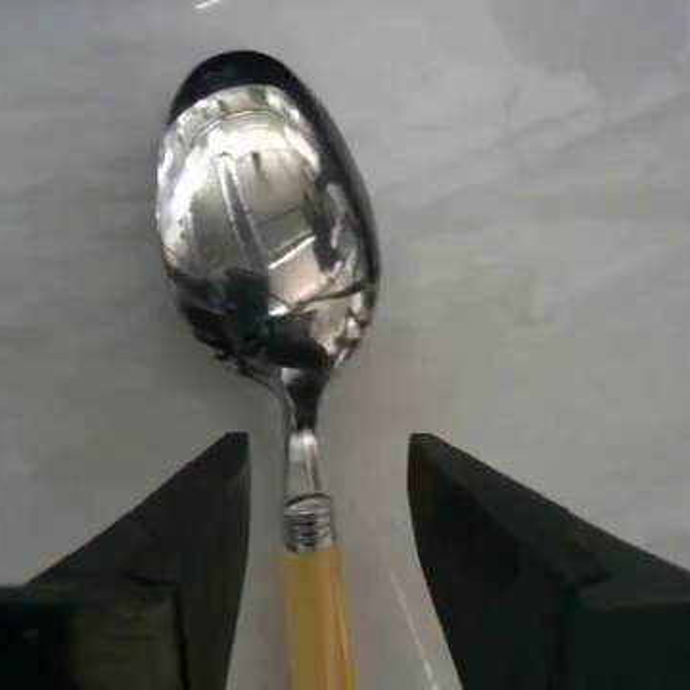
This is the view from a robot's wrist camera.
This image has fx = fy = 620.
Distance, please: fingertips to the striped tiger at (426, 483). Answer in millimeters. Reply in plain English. I can't answer that: there isn't a striped tiger in the photo.
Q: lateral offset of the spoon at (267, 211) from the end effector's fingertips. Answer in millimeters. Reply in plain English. In the left-right direction, the spoon at (267, 211) is displaced from the claw by 11 millimeters left.
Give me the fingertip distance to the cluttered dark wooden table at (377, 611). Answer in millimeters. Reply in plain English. I can't see the cluttered dark wooden table here.
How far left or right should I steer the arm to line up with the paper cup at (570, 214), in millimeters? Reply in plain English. I can't answer that: there isn't a paper cup in the photo.
